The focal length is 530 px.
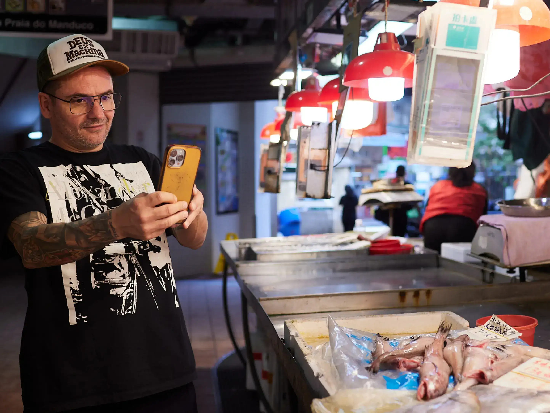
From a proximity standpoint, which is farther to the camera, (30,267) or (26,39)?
(26,39)

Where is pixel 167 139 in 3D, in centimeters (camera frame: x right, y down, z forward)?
(-171, -107, 861)

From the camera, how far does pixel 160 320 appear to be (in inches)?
66.0

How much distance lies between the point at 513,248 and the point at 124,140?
6.64 metres

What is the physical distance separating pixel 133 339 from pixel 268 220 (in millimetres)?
8516

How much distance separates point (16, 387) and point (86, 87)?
3474 millimetres

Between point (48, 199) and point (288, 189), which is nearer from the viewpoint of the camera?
point (48, 199)

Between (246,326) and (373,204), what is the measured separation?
7.20ft

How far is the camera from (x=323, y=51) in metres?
4.26

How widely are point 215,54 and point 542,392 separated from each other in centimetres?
742

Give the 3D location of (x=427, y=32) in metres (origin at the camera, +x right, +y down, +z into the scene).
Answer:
(0.39, -0.44, 1.32)

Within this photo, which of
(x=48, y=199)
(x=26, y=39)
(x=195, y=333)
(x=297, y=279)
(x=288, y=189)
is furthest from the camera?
(x=288, y=189)

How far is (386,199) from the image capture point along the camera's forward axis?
491 cm

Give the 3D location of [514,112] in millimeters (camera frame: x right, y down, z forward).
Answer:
(2151, -841, 4638)

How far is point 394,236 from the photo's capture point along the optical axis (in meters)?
5.86

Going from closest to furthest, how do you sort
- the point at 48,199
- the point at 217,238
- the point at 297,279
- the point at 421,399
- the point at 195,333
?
the point at 421,399, the point at 48,199, the point at 297,279, the point at 195,333, the point at 217,238

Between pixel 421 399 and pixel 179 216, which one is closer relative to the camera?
pixel 421 399

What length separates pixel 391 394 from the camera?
1137 mm

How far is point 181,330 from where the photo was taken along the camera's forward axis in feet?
5.67

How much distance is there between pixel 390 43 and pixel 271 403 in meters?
2.34

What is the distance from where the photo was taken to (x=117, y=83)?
8.00 meters

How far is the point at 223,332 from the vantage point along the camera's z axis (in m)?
5.68

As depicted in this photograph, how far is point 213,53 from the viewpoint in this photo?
25.8 ft
